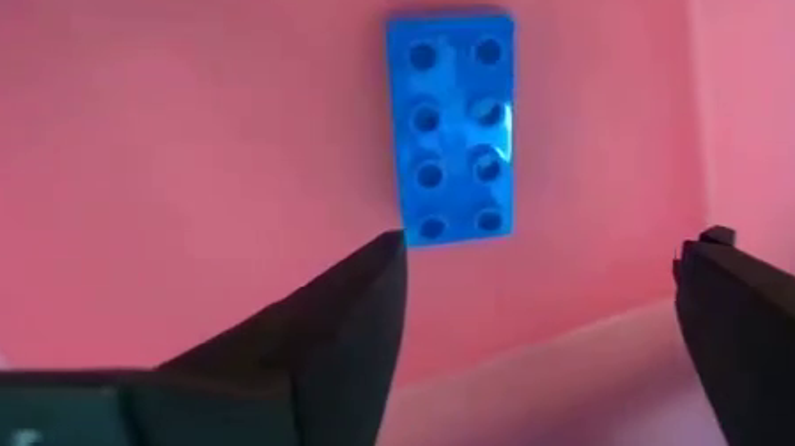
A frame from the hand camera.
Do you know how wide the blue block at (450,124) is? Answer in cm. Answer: 3.3
